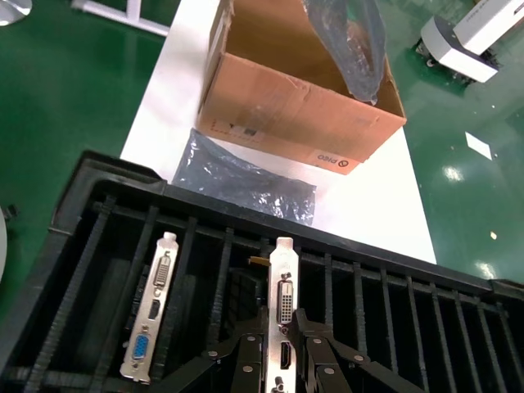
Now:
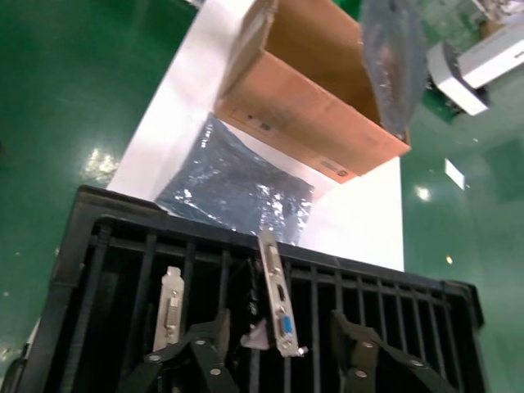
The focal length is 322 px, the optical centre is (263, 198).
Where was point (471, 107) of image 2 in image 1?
[480, 74]
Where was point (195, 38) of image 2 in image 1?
[166, 63]
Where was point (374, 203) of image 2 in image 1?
[387, 188]
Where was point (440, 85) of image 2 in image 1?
[441, 60]
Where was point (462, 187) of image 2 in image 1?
[490, 158]
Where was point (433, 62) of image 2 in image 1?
[428, 39]
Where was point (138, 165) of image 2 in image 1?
hidden
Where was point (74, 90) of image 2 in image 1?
[78, 144]
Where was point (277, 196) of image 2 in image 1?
[276, 201]
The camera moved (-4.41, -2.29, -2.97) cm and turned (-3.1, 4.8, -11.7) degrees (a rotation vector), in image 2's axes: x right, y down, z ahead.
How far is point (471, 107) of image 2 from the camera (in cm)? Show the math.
Match in image 1: (480, 74)
Lens distortion: small
Without the rotation = (480, 74) rotated by (3.1, -4.8, 11.7) degrees = (468, 104)
Shift in x = 468 - 471 = -3 px, too small to triangulate
Depth by eye: about 303.9 cm
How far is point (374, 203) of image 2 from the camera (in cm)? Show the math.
Match in image 1: (387, 188)
Lens distortion: small
Without the rotation = (387, 188) rotated by (3.1, -4.8, 11.7) degrees = (358, 193)
Shift in x = 358 - 374 = -16 px
Pixels from centre = 358 - 263 = 95 px
Depth = (focal length * move right - pixels from centre * move ahead) / shift = (322 * (-4.41) - 95 * (-2.97)) / (-16) = (-1420.02 - (-282.15)) / (-16) = -1137.87 / (-16) = 71.1 cm
